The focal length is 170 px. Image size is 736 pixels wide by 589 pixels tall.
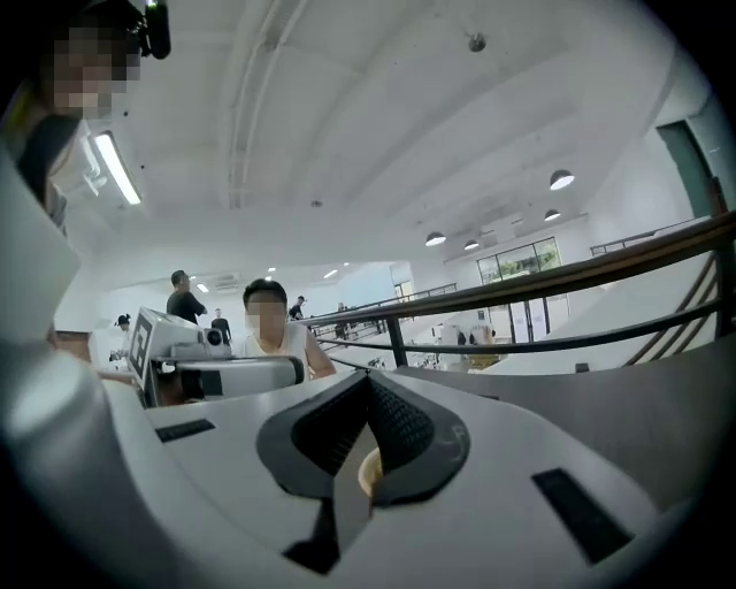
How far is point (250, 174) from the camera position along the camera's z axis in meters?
2.20

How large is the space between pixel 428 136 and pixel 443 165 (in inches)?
32.85

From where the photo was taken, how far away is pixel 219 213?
2.48 metres

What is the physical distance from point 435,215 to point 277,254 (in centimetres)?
427.2

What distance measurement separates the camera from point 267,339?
70.8cm

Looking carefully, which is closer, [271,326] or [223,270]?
[271,326]

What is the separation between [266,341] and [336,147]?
2949 mm

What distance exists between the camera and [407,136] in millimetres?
2263

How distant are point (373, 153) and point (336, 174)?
2.525ft

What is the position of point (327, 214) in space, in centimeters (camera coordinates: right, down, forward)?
(-99.8, -172.8, 375.9)

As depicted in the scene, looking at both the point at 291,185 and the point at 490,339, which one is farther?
the point at 490,339

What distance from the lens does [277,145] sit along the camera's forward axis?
75.63 inches

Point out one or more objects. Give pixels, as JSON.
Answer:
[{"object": "high white ceiling", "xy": [380, 104]}]

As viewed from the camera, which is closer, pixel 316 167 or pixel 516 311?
pixel 316 167

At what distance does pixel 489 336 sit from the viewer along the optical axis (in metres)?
5.08

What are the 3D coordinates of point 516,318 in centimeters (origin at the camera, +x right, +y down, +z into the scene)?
(484.1, 93.8, 475.2)

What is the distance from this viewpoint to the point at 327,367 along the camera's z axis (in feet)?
2.77

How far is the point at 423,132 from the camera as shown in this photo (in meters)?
2.20
